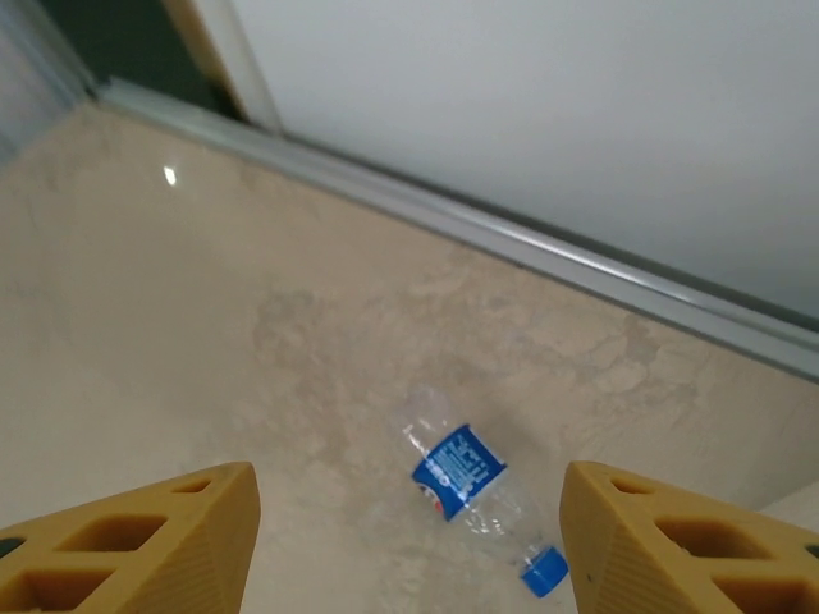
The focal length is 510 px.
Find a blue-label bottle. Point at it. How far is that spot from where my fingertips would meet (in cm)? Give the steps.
Where the fingertips would meet: pixel (410, 485), depth ≈ 9.4 cm
Blue-label bottle: pixel (474, 480), depth ≈ 33.2 cm
Ahead = object depth - fingertip depth = 33.2 - 9.4 = 23.8 cm
Right of the fingertips ≈ 4.4 cm
Down from the fingertips ≈ 8.3 cm
Straight-line distance = sqrt(ahead^2 + right^2 + down^2) = sqrt(23.8^2 + 4.4^2 + 8.3^2) = 25.6 cm
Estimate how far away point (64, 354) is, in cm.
49.2
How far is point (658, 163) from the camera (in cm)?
42.9
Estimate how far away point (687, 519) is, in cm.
7.0
